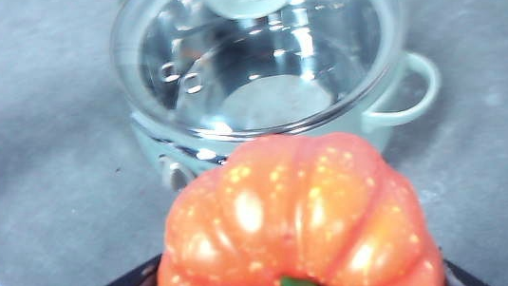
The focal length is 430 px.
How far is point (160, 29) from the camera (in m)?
0.40
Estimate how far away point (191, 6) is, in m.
0.42
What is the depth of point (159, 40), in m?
0.41
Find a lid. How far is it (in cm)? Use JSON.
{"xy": [233, 47], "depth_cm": 47.0}
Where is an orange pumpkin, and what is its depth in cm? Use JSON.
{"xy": [313, 208], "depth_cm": 9.7}
